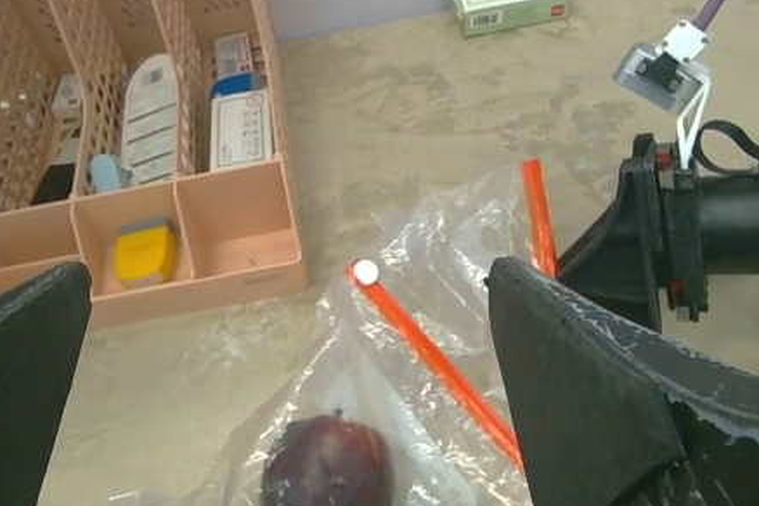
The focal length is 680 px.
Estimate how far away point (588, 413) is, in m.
0.096
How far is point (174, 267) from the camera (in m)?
0.527
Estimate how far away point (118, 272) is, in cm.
51.0
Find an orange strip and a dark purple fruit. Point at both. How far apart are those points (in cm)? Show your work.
Orange strip: pixel (397, 317), depth ≈ 41.9 cm
Dark purple fruit: pixel (328, 470), depth ≈ 36.3 cm
Gap in the image plane ≈ 8.2 cm
Depth gap = 41.9 − 36.3 = 5.6 cm
Distance = √(gap in the image plane² + depth gap²) = √(8.2² + 5.6²) = 9.9 cm
